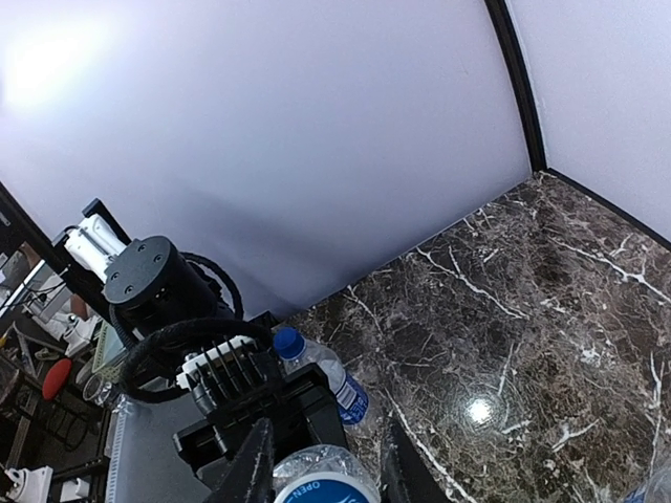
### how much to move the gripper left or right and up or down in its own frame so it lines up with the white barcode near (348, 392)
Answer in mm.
The sideways and vertical offset from the gripper's axis to the white barcode near (348, 392) is 26 millimetres to the right and 237 millimetres down.

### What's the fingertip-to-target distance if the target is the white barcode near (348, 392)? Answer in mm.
roughly 333 millimetres

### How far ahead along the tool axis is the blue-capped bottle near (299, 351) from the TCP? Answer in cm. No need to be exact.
22 centimetres or so.

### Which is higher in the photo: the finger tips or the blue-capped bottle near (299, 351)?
In the photo, the blue-capped bottle near (299, 351) appears higher than the finger tips.

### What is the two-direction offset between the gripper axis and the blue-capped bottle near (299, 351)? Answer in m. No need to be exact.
Move 0.03 metres to the left and 0.16 metres down.

